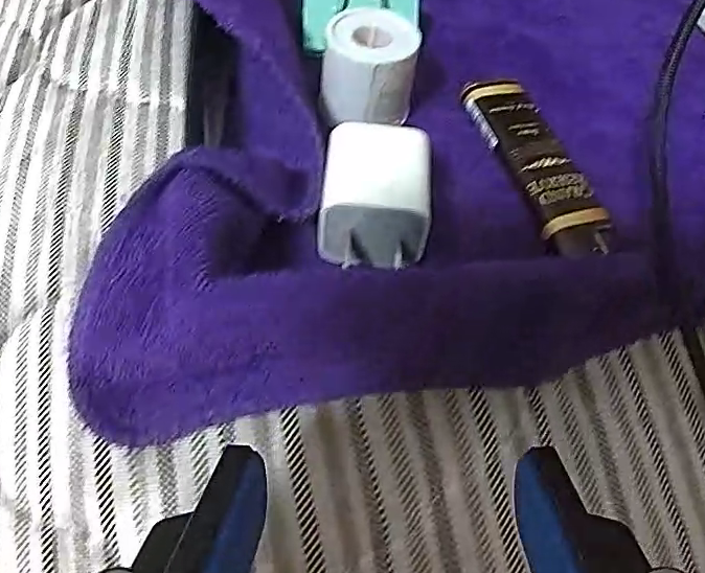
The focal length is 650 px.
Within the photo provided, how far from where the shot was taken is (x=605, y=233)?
175 mm

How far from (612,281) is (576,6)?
0.567 ft

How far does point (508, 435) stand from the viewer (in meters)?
0.157

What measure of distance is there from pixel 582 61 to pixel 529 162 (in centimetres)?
8.0

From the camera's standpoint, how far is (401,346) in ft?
0.470

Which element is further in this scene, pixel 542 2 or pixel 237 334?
pixel 542 2

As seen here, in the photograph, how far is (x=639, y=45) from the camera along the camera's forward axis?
245 millimetres

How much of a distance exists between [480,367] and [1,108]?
0.189m

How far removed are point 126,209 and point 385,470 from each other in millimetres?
86

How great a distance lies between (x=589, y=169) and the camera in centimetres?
20.2

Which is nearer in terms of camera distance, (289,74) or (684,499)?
(684,499)

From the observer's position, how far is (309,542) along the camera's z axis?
0.139m

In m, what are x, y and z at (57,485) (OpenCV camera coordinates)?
(-0.073, 0.048, 0.140)

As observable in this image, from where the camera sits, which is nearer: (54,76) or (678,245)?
(678,245)

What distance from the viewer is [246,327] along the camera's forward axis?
12.9cm

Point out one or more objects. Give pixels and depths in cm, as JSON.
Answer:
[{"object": "purple towel", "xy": [506, 326], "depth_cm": 14.4}]

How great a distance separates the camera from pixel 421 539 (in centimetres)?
14.2

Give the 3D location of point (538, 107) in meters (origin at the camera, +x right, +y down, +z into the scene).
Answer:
(0.065, -0.064, 0.214)
